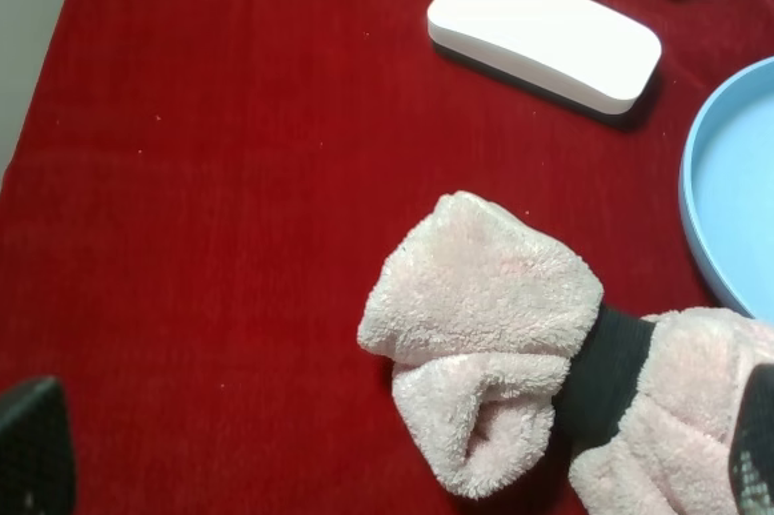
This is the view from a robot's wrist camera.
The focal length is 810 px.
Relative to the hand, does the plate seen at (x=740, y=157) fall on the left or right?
Right
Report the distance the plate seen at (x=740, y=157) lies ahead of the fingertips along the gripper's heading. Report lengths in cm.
Around 35.2 cm
